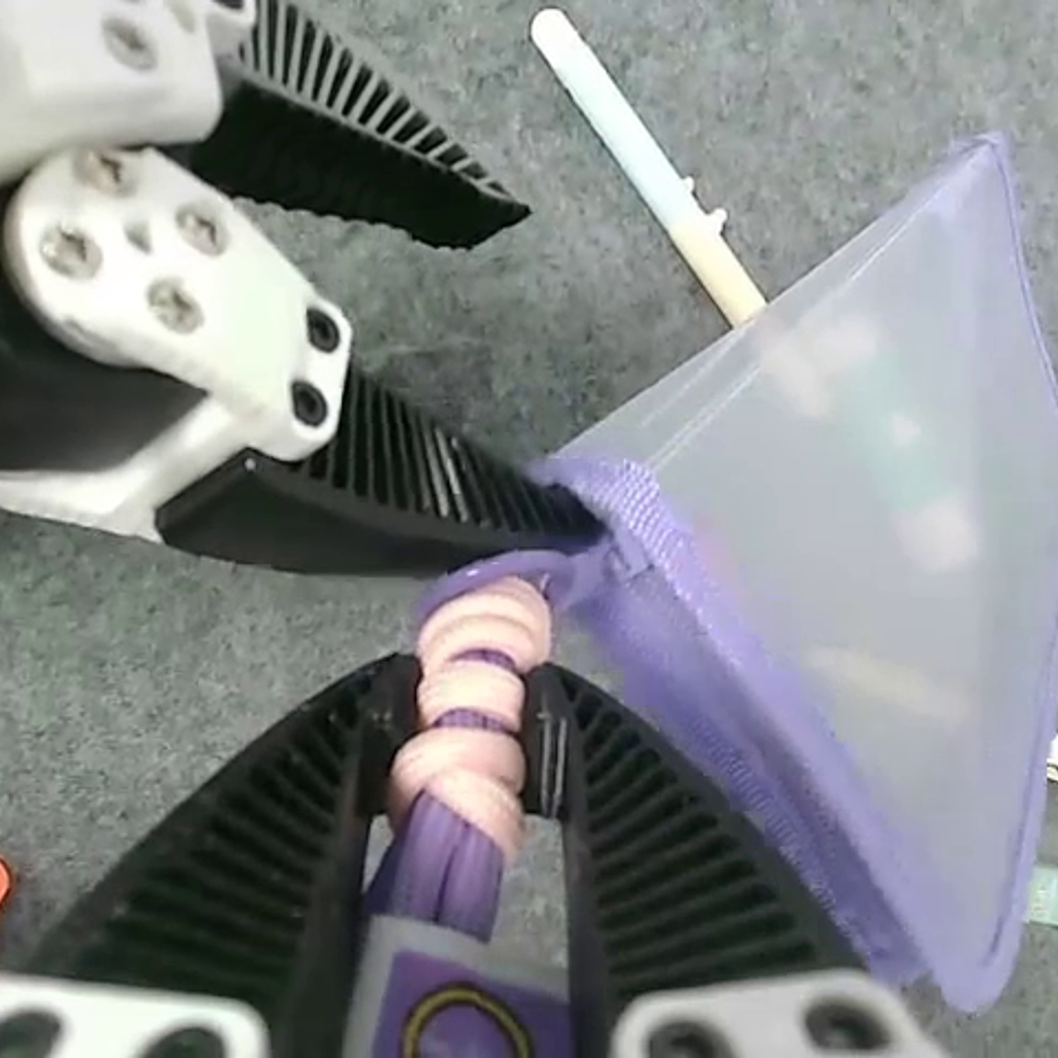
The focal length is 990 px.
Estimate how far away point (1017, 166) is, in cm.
32.8
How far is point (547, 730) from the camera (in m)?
0.120
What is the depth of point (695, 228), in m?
0.293
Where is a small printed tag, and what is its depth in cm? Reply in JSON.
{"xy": [1054, 887], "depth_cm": 29.8}
